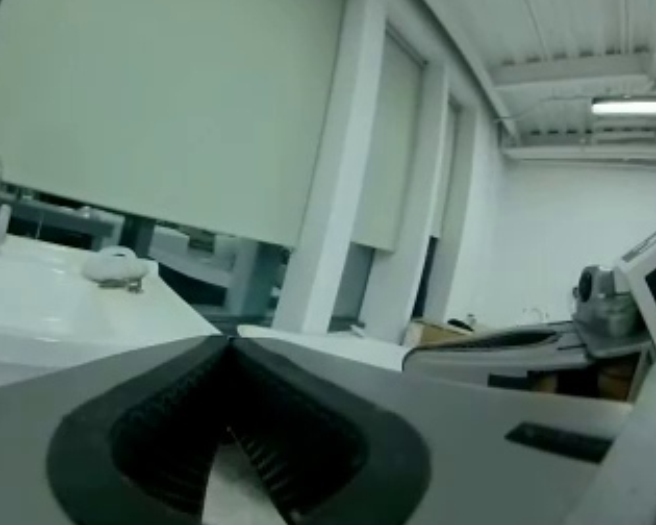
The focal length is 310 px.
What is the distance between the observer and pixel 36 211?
1060 mm

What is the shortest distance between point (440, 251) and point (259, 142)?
2333mm

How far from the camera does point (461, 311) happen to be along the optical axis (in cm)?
349.0

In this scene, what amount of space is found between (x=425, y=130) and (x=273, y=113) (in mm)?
1518

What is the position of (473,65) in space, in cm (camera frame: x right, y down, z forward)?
(139.1, -161.0, 247.1)

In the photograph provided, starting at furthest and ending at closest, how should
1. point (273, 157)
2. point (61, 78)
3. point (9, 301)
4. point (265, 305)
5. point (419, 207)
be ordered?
1. point (419, 207)
2. point (265, 305)
3. point (273, 157)
4. point (61, 78)
5. point (9, 301)

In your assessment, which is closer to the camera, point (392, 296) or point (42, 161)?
point (42, 161)

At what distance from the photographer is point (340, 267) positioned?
1722mm

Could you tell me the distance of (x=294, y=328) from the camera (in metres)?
1.635

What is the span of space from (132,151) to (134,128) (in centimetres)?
8.5

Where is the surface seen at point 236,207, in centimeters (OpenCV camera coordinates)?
(-39.0, -23.3, 131.3)

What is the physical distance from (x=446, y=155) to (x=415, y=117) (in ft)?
2.445

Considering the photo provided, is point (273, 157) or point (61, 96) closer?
point (61, 96)

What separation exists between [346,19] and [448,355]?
1.992 meters

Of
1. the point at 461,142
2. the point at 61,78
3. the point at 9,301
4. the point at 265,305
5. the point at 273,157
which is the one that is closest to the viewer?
the point at 9,301

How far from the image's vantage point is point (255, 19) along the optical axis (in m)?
1.125

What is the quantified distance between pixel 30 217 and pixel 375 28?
218.1cm

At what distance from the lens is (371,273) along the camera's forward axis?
8.469 ft

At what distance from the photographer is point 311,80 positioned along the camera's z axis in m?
1.473

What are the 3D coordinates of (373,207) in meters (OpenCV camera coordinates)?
(0.313, -0.361, 2.163)

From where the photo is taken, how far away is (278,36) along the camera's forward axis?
1244mm

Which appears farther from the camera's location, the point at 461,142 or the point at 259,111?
the point at 461,142

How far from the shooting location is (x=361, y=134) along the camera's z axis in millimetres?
1633
